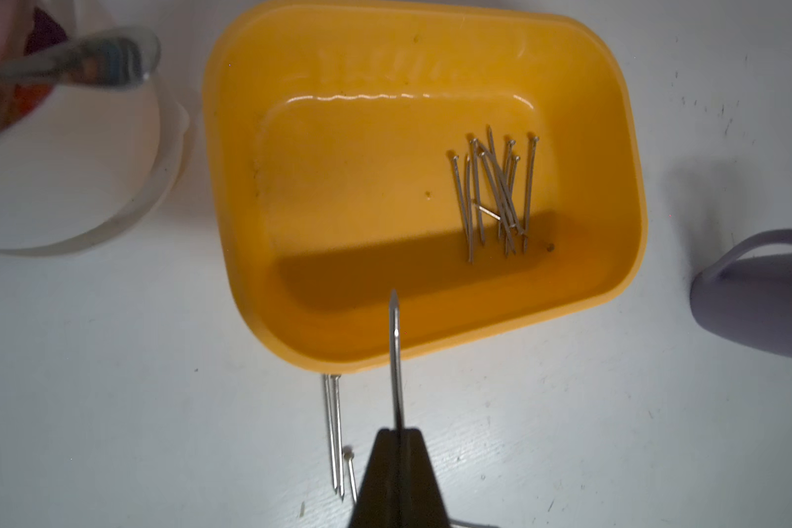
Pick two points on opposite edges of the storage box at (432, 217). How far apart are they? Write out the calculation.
Actual size: about 16.3 cm
Endpoints: (398, 2), (453, 344)
Size in pixels = sqrt((453 - 398)^2 + (344 - 2)^2) = 346 px
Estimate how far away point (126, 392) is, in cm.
17.8
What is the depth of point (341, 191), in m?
0.215
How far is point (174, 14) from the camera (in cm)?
19.2
